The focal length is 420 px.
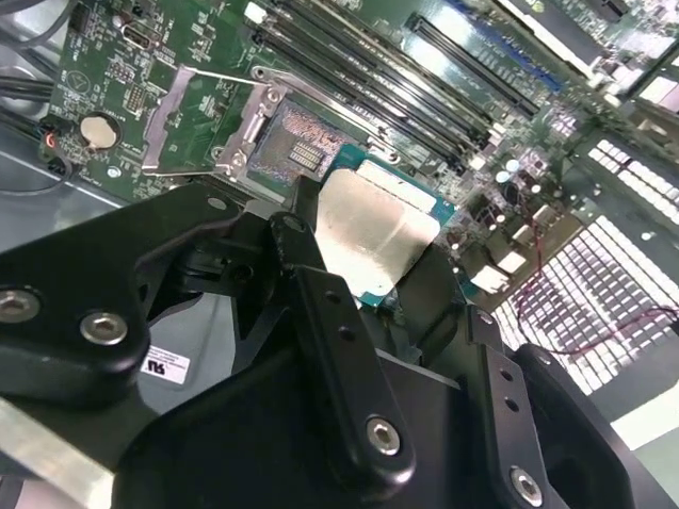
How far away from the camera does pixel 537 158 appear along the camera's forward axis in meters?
0.272

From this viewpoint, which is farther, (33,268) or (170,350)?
(170,350)

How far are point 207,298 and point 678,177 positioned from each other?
0.852 ft

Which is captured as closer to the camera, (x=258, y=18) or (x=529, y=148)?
(x=258, y=18)

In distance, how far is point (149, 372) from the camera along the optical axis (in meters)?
0.206

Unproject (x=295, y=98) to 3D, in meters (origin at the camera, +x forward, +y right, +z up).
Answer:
(0.242, -0.025, 0.090)

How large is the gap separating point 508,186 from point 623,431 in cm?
15.2

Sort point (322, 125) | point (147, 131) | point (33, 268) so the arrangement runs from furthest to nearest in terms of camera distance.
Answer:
point (322, 125) → point (147, 131) → point (33, 268)

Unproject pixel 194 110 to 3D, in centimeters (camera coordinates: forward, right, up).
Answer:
(24.7, -8.6, 8.5)

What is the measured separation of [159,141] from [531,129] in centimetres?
21.5

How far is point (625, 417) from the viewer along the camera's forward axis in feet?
0.592

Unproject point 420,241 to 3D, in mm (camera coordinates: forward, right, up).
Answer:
(148, 28, 5)

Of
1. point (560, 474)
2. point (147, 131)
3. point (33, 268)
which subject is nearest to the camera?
point (33, 268)

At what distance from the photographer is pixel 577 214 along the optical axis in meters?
0.265

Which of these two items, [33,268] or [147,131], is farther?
[147,131]

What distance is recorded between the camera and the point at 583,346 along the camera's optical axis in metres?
0.227

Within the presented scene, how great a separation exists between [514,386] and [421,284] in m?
0.058

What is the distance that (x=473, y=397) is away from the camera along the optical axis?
0.088 meters

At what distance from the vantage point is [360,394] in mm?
67

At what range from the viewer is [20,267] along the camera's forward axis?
0.207 feet

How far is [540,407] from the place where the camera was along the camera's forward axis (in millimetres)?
104

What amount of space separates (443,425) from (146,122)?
0.802ft
